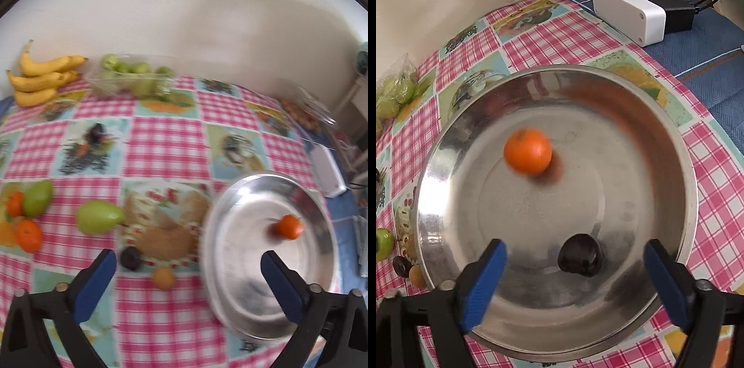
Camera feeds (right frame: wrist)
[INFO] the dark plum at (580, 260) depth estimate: 5.1 inches
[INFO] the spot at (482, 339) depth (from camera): 4.7 inches
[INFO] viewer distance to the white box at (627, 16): 7.0 inches
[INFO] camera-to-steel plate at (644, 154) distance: 5.9 inches
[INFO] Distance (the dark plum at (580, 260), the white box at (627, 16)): 9.9 inches
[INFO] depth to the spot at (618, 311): 4.5 inches
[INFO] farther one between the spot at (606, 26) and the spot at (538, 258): The spot at (606, 26)
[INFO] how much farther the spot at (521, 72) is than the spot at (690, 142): 1.3 inches
